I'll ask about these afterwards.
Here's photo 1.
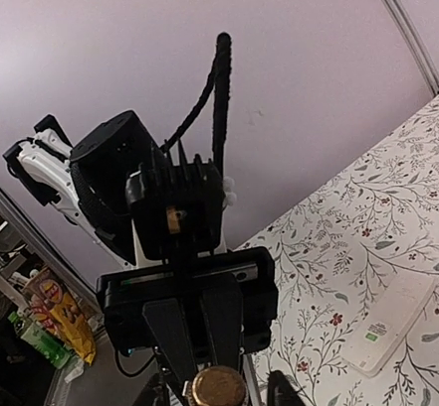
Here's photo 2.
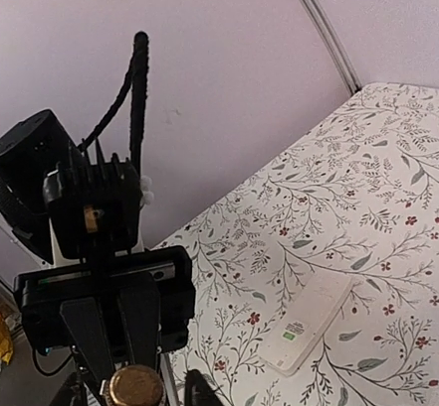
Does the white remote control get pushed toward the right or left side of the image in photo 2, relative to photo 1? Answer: left
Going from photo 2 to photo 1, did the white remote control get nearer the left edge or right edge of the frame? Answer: right edge
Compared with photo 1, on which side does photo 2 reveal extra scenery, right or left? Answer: right
